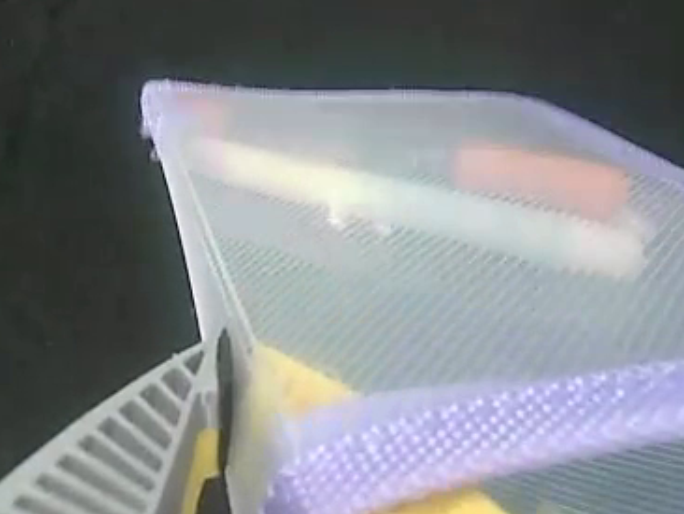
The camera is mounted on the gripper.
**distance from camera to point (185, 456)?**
From the lens, point (185, 456) is about 0.114 m away.

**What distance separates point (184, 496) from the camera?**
Point (184, 496) is at a depth of 0.113 m.

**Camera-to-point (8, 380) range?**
The z-distance from the camera to point (8, 380) is 0.287 m.

